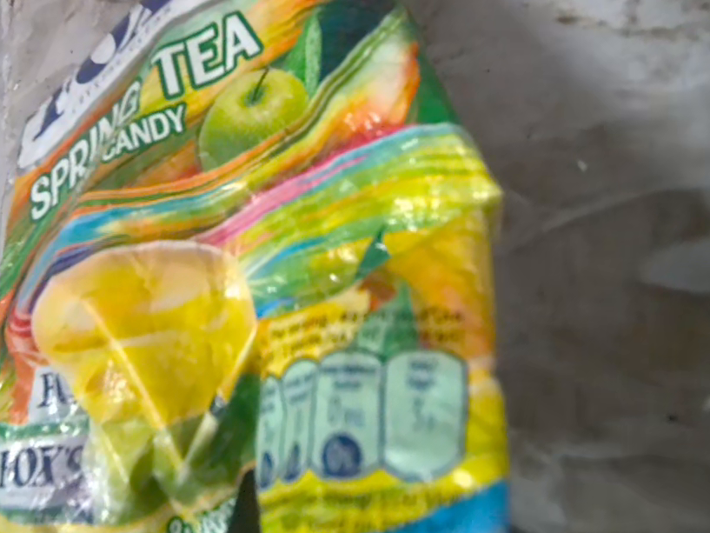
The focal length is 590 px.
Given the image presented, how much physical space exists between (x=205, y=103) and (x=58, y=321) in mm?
45

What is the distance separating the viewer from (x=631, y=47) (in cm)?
11.1

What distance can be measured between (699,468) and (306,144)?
7.5 centimetres

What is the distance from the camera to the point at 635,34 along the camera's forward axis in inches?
4.34

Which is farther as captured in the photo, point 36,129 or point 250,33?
point 36,129

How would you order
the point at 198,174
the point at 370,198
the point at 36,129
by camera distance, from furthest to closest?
the point at 36,129 > the point at 198,174 > the point at 370,198

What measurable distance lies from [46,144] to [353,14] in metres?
0.079

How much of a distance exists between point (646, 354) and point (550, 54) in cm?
5.4

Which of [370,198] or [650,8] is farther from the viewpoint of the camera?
[650,8]

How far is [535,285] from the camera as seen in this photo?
0.373ft

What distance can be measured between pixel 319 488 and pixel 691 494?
0.211 ft

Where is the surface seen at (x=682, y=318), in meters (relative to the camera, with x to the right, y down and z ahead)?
(0.051, 0.006, 0.104)

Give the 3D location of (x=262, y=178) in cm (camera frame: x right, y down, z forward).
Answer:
(-1.5, -1.3, 8.9)

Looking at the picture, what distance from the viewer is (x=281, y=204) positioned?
0.278 feet

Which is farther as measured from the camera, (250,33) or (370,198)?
(250,33)

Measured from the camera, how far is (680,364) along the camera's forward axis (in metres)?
0.103

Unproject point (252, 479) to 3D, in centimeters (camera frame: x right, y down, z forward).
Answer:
(-1.5, 2.7, 8.7)

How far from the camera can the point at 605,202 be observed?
11.0cm

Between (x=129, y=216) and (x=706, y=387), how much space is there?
0.097 meters

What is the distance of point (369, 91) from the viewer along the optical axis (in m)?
0.084

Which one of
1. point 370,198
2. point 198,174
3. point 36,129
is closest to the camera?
point 370,198

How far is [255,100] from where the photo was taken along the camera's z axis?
95mm

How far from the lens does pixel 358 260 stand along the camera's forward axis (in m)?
0.075
